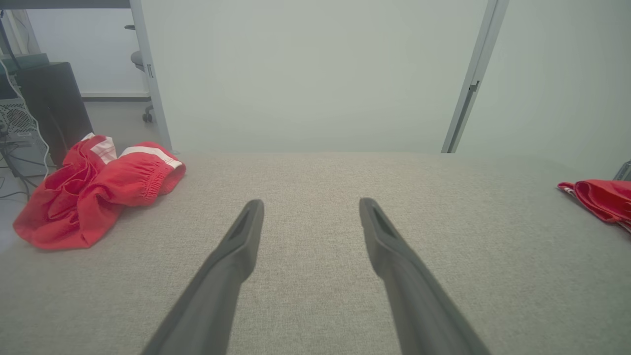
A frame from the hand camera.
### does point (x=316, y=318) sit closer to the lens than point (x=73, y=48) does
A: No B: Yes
B: Yes

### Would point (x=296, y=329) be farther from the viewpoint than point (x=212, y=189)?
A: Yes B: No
B: No

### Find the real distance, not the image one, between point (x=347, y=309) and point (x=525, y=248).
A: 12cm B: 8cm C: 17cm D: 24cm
D: 24cm

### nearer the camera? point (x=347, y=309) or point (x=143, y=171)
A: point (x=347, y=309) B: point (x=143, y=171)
A: point (x=347, y=309)

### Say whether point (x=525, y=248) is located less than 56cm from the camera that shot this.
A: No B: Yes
B: Yes

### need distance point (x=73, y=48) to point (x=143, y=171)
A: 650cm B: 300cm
B: 300cm

